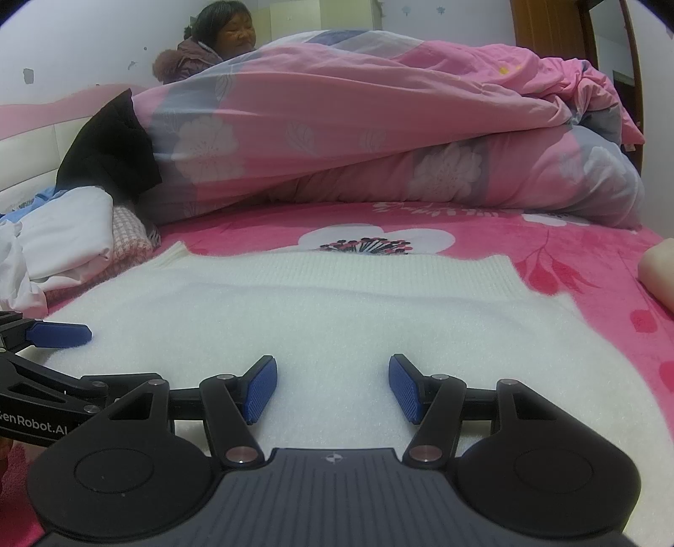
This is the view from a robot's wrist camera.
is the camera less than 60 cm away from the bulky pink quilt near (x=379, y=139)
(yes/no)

Yes

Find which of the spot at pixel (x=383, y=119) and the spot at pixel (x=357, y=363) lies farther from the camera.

The spot at pixel (x=383, y=119)

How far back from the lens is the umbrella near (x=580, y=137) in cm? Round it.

I don't see the umbrella anywhere in the frame.

